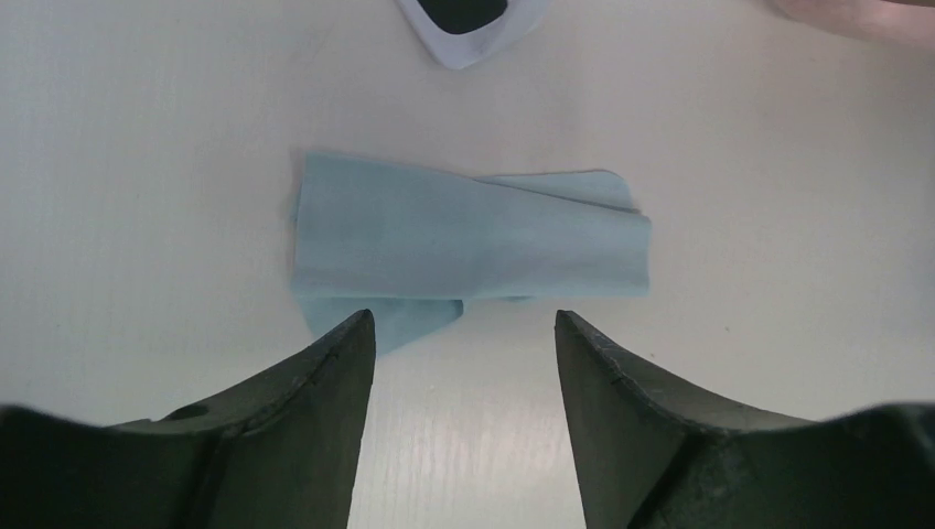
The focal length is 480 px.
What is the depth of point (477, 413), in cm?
19.2
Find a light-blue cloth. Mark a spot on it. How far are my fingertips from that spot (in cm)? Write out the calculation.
Where the fingertips would meet: pixel (464, 324), depth ≈ 14.9 cm
Light-blue cloth: pixel (423, 239), depth ≈ 18.3 cm
Forward = object depth - fingertip depth = 18.3 - 14.9 = 3.4 cm
Right of the fingertips ≈ -1.6 cm
Down from the fingertips ≈ -2.8 cm
Distance = √(forward² + right² + down²) = √(3.4² + (-1.6)² + (-2.8)²) = 4.7 cm
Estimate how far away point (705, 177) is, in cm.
20.3
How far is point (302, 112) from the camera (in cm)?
17.3
